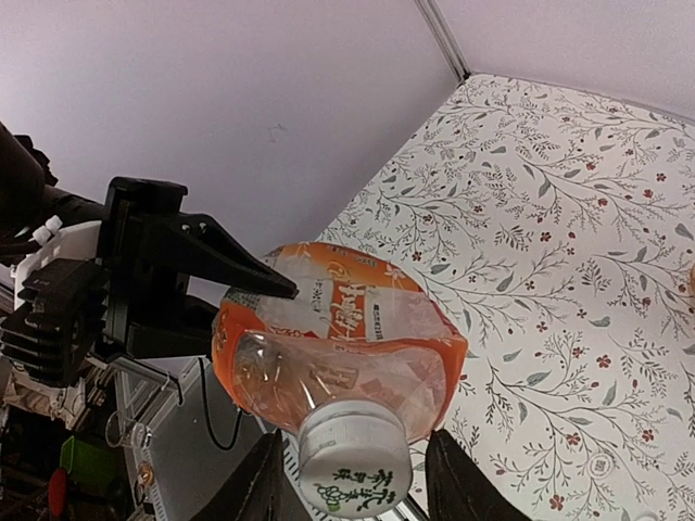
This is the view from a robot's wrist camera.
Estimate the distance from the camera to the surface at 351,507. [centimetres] Estimated at 8.0 cm.
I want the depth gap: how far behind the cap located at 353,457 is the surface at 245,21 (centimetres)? Depth difference is 46.8 cm.
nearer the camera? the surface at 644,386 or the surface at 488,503 Looks like the surface at 488,503.
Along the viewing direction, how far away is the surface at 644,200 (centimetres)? Approximately 40.3 cm.
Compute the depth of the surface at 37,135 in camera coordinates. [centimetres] Somewhere near 44.0 cm.
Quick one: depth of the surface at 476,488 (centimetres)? Its depth is about 6.2 cm.
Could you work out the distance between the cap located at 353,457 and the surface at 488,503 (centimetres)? Just about 3.3 cm.
